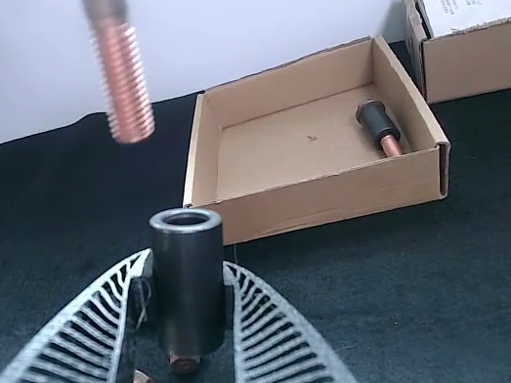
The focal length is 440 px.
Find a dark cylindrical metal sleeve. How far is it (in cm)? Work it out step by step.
Pixel: (186, 275)
Edge pixels: (186, 208), (190, 356)
Size in the image = √((190 − 186)² + (356 − 208)²) = 148 px
True size ≈ 4.3 cm
Depth = focal length × true size ÷ size in the image = 440 × 4.3 ÷ 148 = 12.8 cm
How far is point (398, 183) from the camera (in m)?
0.258
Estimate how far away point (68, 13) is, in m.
0.471
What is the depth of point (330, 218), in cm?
27.9
